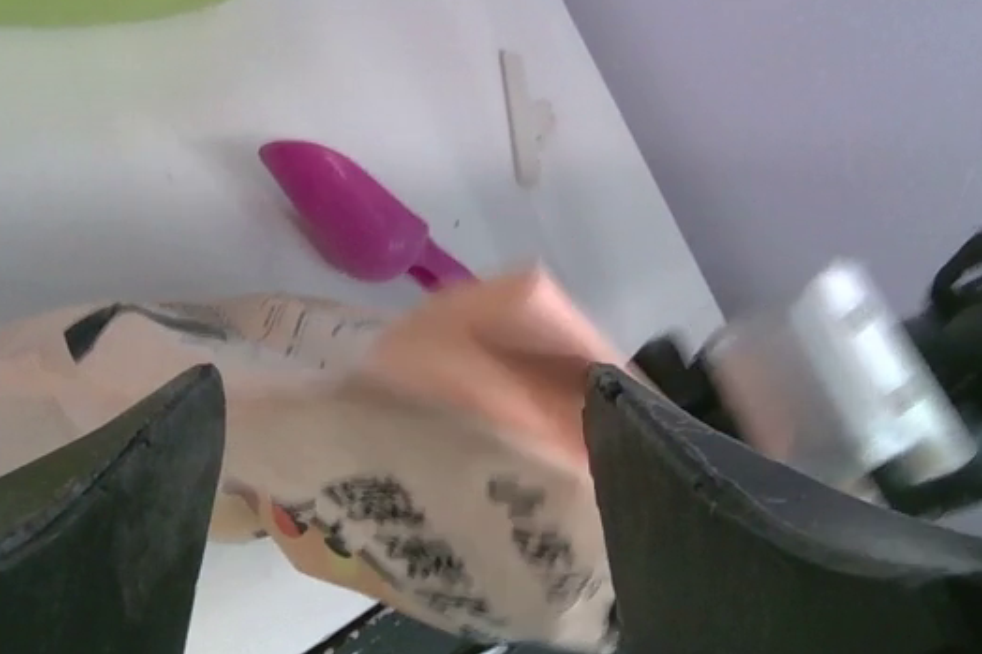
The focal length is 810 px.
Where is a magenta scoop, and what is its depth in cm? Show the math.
Location: (364, 227)
Endpoints: (326, 259), (386, 190)
Apparent span = sqrt((386 - 326)**2 + (259 - 190)**2) = 91 px
Real span ~ 5.7 cm
Depth = focal length * real span / apparent span = 810 * 5.7 / 91 = 50.7 cm
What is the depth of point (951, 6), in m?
0.72
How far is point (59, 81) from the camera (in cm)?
42.5
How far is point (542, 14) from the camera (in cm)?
84.5
